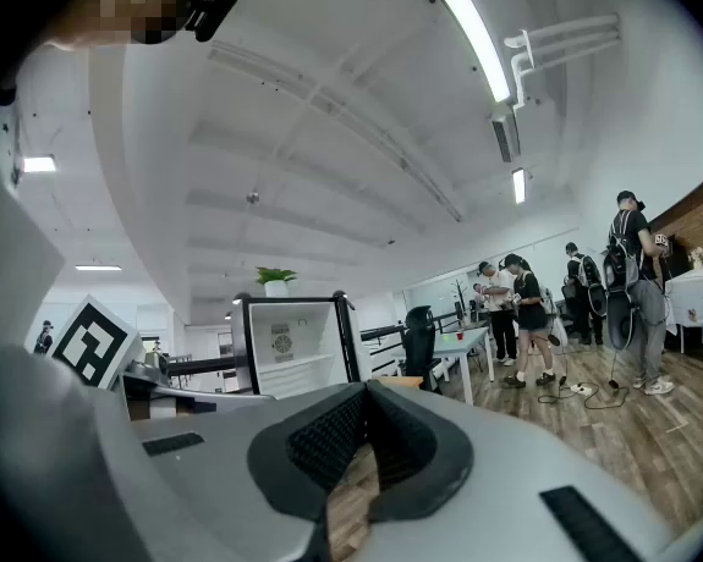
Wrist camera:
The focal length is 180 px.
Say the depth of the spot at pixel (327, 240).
Estimated at 182 inches.
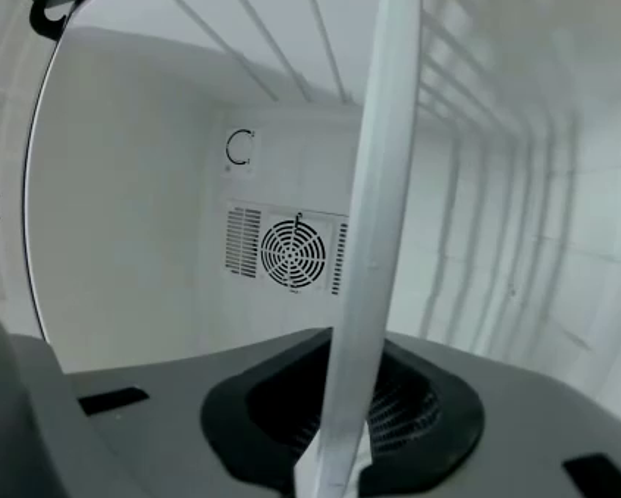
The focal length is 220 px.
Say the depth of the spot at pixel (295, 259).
Estimated at 10 inches.
